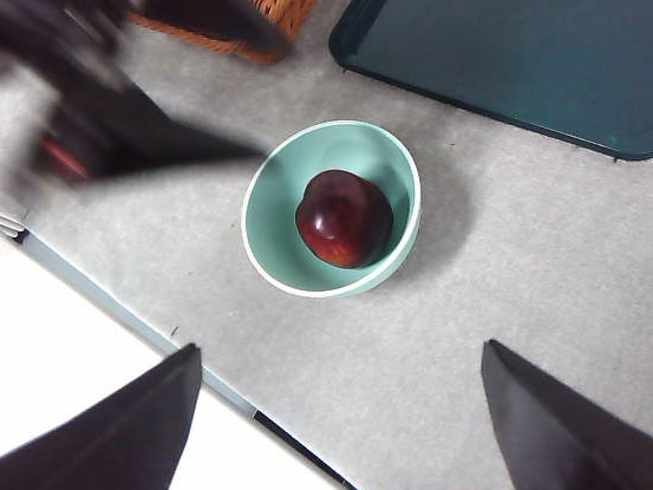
- distance from the bowl at column 272, row 203 to the plum at column 345, row 217? (Unit: inches)
- 3.2 in
- distance from pixel column 554, row 200 to pixel column 607, row 484? (Unit: inches)
- 11.3 in
- distance from pixel column 406, row 387 to pixel column 546, row 301? (Unit: inches)
- 3.9 in
- distance from pixel column 530, row 353 to pixel column 198, row 14? (Unit: inches)
- 10.0 in
- Which sits further from the lens, the bowl at column 272, row 203 or the plum at column 345, row 217?
- The bowl
- How far into the scene is pixel column 406, row 387, counting from the camera? (Unit: inches)
- 13.1 in
- What distance is pixel column 198, row 14 from the camera at? (Unit: inches)
- 9.4 in
- Tell me whether pixel column 209, row 399 is closer to the camera than pixel column 530, row 353. True or false?
- False
